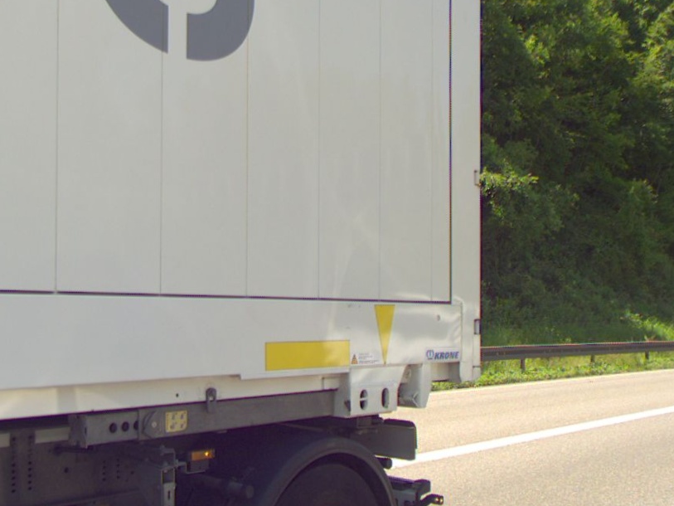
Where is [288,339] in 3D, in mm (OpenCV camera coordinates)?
(-191, 314, 3102)

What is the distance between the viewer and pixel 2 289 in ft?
7.09

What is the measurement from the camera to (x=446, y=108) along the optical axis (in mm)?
4031

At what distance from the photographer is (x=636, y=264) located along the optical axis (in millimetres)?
45491

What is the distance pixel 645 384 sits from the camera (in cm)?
1891

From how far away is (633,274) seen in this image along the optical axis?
46.0 metres

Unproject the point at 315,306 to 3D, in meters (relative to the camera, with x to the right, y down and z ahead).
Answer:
(-0.10, 0.20, 3.26)

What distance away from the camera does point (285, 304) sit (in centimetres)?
310

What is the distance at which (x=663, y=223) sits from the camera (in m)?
51.8

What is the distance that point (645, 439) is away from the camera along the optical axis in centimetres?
1062

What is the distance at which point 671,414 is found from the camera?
13.2 meters
